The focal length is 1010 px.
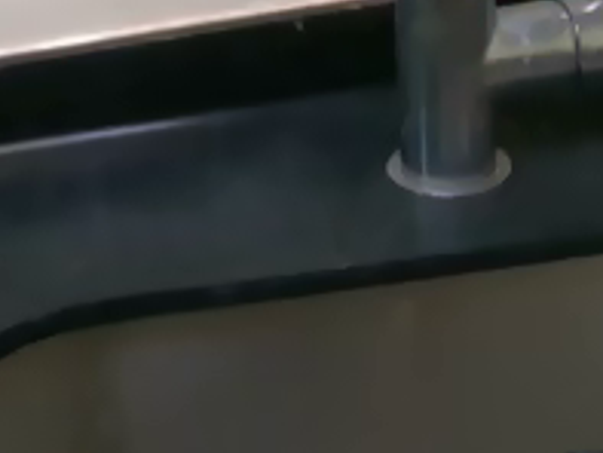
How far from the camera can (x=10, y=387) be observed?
373mm

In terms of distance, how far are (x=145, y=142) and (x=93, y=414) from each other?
5.87 inches

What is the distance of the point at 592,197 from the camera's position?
435mm

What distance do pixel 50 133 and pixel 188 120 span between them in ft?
0.23

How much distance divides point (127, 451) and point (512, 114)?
232mm

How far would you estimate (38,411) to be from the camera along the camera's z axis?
382 mm

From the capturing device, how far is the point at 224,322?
1.298ft

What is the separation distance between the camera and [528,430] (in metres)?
0.44

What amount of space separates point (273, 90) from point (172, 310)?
0.16 metres

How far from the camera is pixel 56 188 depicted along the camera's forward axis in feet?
1.50

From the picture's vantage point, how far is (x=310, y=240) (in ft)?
1.36

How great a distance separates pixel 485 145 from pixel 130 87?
16.7 cm

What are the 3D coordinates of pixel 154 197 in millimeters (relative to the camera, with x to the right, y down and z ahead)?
(-66, -13, 447)

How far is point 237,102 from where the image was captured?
0.51m

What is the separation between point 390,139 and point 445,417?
0.411ft

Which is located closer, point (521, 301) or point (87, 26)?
point (521, 301)

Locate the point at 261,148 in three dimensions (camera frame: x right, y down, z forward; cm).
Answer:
(-2.0, -3.7, 47.7)

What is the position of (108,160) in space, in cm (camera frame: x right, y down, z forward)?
(-9.2, -3.1, 47.8)

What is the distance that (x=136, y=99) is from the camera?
0.49m
